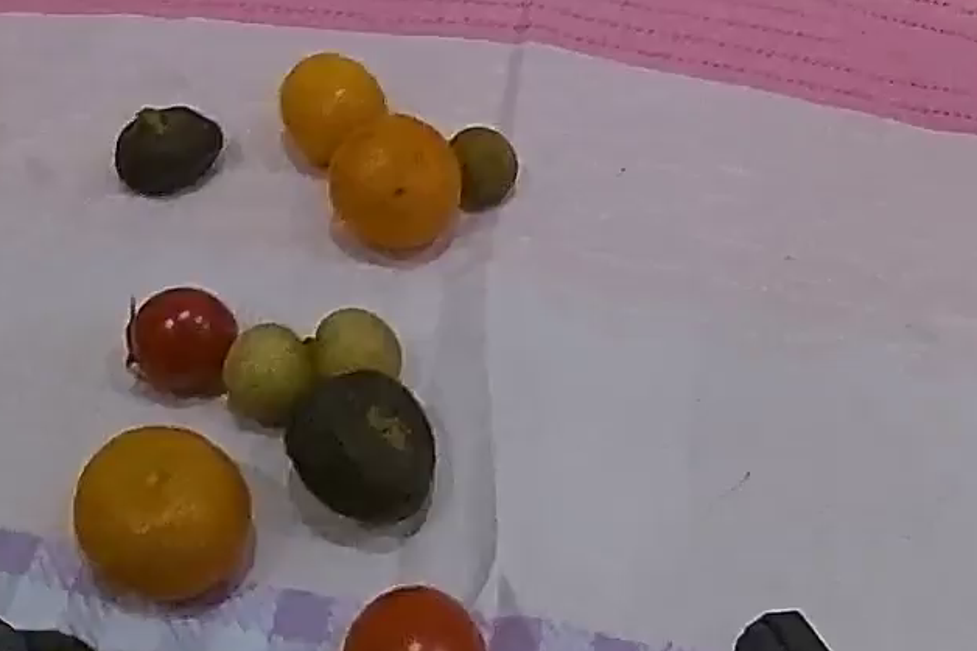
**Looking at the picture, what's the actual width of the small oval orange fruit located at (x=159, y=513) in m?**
About 0.041 m

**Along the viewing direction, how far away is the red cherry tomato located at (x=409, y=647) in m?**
About 0.190 m

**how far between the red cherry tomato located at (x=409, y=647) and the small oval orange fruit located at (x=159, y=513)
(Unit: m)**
About 0.062 m

